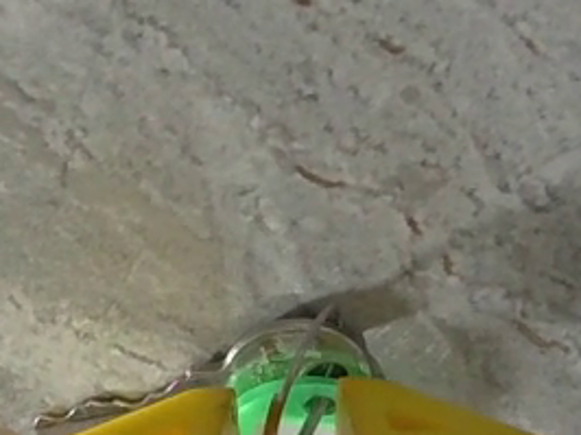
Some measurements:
1. How far is the spot at pixel (x=44, y=357) from where the picture was taken (centimetres)?
10.6
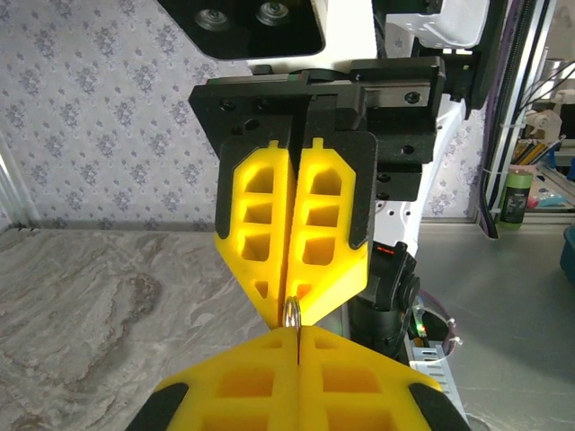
2. How far is the spot at pixel (x=461, y=202) from where the picture was taken (centimetres)?
72.5
